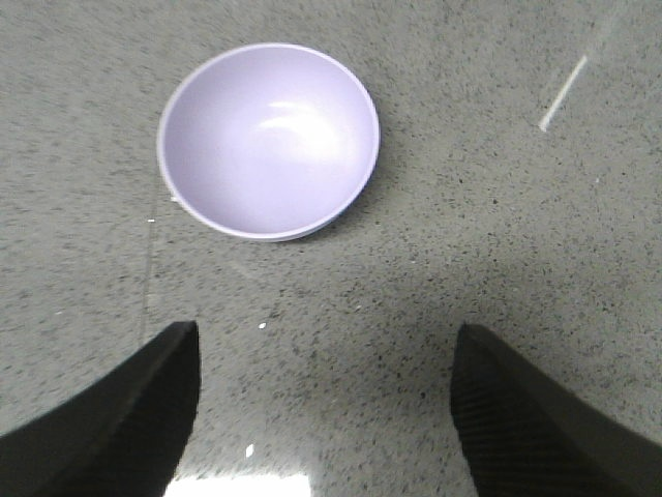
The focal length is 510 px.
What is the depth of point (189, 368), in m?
0.11
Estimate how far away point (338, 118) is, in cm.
34.5
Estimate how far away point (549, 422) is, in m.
0.08
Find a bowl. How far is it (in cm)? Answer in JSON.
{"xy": [267, 144], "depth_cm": 35.9}
